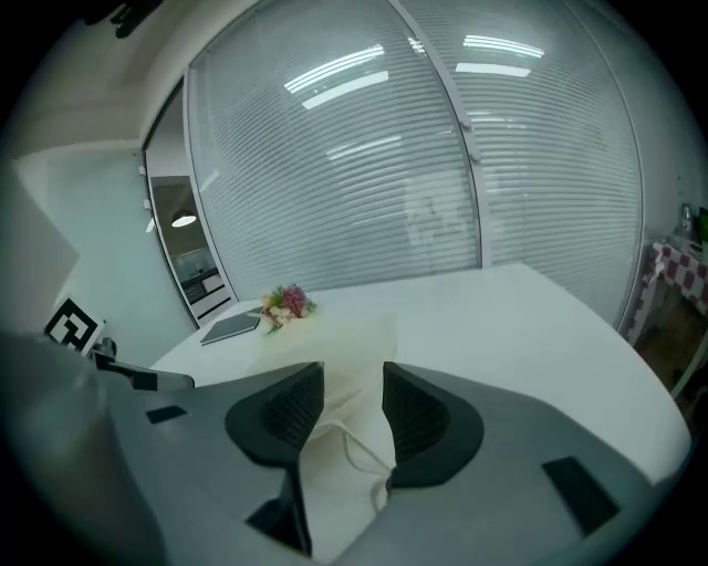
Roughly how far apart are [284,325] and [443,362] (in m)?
0.370

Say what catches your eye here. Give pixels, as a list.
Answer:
- thin cord [361,450]

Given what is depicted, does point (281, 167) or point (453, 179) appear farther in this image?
point (281, 167)

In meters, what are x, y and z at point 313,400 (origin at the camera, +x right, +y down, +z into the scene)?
(-0.023, 0.070, 0.083)

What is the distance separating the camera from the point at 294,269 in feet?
2.035

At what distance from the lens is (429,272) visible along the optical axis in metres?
0.501

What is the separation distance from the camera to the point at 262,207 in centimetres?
55.6

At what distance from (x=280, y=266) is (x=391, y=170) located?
0.523 metres

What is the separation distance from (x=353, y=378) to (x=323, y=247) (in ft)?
1.430

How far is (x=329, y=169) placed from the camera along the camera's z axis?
456 millimetres

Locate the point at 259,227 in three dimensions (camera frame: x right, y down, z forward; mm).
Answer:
(-371, -213, 592)

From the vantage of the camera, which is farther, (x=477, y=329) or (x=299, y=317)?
(x=299, y=317)

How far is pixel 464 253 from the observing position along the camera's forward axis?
0.453m

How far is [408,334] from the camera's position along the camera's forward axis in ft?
0.933

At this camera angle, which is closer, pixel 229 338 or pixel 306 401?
pixel 306 401

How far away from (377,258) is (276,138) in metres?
0.552

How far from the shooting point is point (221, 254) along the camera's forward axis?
2.304 feet

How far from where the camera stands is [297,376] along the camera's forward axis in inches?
3.02
